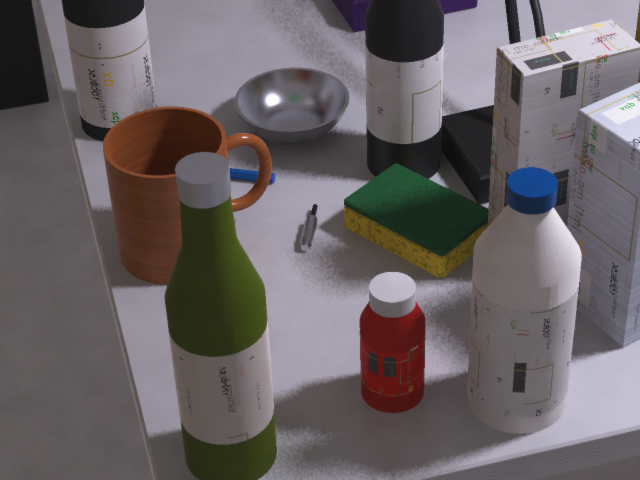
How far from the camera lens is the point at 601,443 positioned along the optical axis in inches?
38.35

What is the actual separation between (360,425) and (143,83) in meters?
0.389

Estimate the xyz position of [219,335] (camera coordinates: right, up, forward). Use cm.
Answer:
(-5.8, -5.6, 86.2)

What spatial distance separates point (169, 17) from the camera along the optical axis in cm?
140.1

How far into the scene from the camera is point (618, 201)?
0.973 meters

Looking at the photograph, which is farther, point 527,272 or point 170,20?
point 170,20

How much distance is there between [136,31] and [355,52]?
23.4 cm

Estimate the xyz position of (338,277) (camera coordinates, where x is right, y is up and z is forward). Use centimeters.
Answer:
(1.4, -2.8, 110.1)

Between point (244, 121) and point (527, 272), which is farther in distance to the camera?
point (244, 121)

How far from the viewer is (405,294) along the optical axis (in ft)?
3.094

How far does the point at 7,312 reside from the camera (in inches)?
83.97

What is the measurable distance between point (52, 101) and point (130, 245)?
59.78 inches

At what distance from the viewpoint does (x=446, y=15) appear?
4.553 ft

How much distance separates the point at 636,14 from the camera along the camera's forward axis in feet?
4.522

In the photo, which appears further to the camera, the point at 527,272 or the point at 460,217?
the point at 460,217

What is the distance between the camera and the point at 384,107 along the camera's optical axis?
114.6cm

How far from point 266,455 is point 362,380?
9.0 cm
